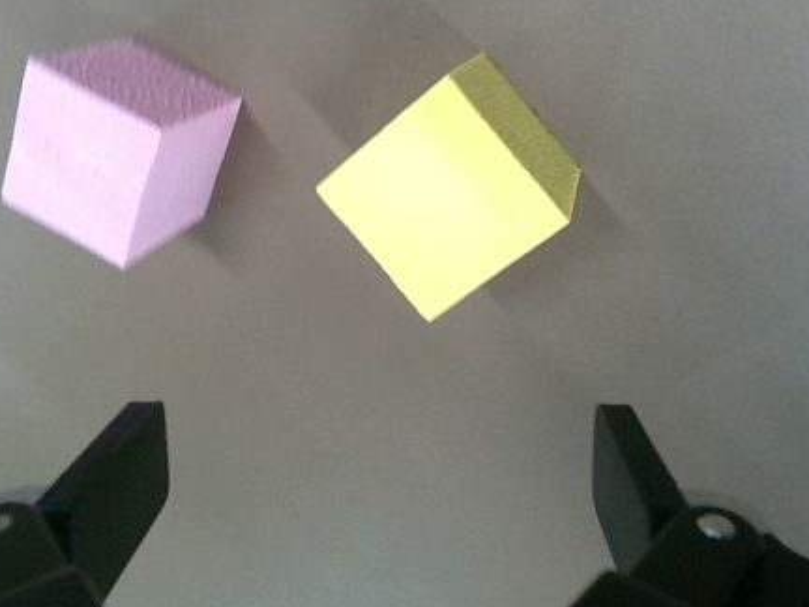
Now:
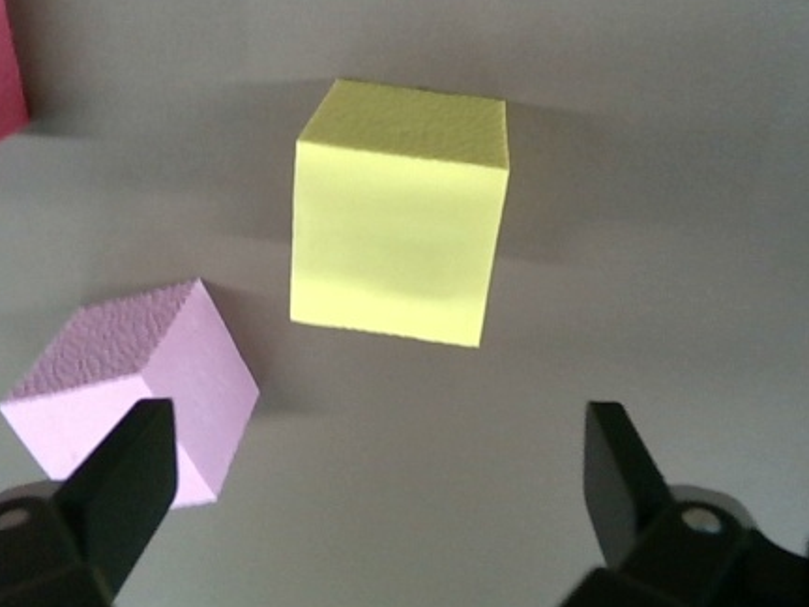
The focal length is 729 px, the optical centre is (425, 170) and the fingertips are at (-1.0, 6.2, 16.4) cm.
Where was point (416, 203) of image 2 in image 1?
[485, 188]
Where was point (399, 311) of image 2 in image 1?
[400, 250]
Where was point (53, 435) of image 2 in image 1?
[53, 117]
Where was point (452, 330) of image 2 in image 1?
[423, 294]
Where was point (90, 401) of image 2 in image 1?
[105, 119]
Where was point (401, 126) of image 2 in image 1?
[513, 127]
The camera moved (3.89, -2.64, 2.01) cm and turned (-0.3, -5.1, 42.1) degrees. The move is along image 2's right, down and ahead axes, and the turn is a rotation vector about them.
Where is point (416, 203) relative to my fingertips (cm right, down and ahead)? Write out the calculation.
Same point in image 1: (485, 188)
Lens distortion: small
With the camera's turn undone = (485, 188) rotated by (0.3, 5.1, -42.1) degrees = (540, 116)
Disparity in x = 540 - 416 = 124 px
Pixels from centre = 540 - 425 = 115 px
Depth = (focal length · move right - pixels from centre · move ahead) / disparity = (729 · 3.89 - 115 · 2.01) / 124 = (2835.81 - 231.15) / 124 = 2604.66 / 124 = 21.0 cm
Right of the camera = (x - centre x) · depth / focal length = (416 - 425) · 21.0 / 729 = -0.3 cm
Down from the camera = (y - centre y) · depth / focal length = (203 - 170) · 21.0 / 729 = 1.0 cm
From the fingertips = (right, down, depth) - fingertips = (-0.3, 1.0, 21.0) - (-1.0, 6.2, 16.4) = (0.7, -5.2, 4.6) cm
Is that point where the fingertips would close? no
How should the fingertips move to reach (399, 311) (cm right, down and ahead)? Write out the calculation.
Same point in image 1: (400, 250)
Lens distortion: small
With the camera's turn undone = (400, 250) rotated by (0.3, 5.1, -42.1) degrees = (518, 220)
Disparity in x = 518 - 399 = 119 px
Pixels from centre = 518 - 425 = 93 px
Depth = (focal length · move right - pixels from centre · move ahead) / disparity = (729 · 3.89 - 93 · 2.01) / 119 = (2835.81 - 186.93) / 119 = 2648.88 / 119 = 22.3 cm
Right of the camera = (x - centre x) · depth / focal length = (399 - 425) · 22.3 / 729 = -0.8 cm
Down from the camera = (y - centre y) · depth / focal length = (311 - 170) · 22.3 / 729 = 4.3 cm
From the fingertips = (right, down, depth) - fingertips = (-0.8, 4.3, 22.3) - (-1.0, 6.2, 16.4) = (0.2, -1.9, 5.9) cm
Is that point where the fingertips would close? no
